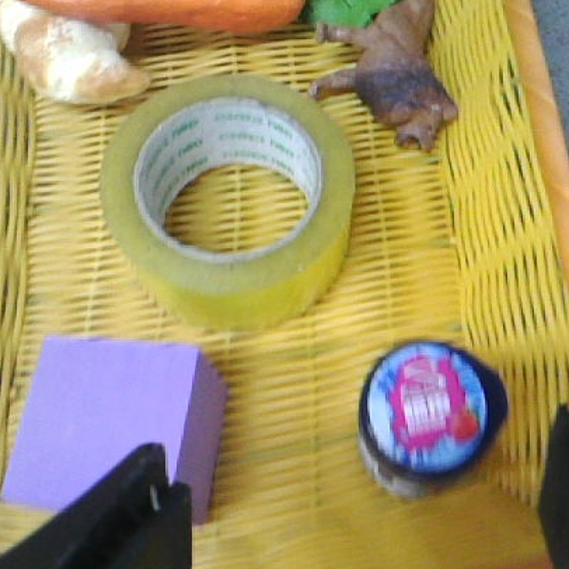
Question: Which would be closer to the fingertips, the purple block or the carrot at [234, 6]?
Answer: purple block

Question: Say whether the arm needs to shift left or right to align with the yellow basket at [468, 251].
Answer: right

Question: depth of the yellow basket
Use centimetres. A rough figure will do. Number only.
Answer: 34

